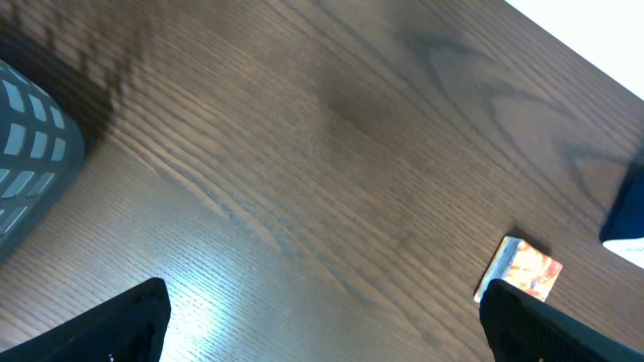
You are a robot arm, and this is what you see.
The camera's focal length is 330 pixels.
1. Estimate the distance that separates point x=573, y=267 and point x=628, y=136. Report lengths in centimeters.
16.0 cm
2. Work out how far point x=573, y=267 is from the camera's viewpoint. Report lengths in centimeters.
34.3 cm
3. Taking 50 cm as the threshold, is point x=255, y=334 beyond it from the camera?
no
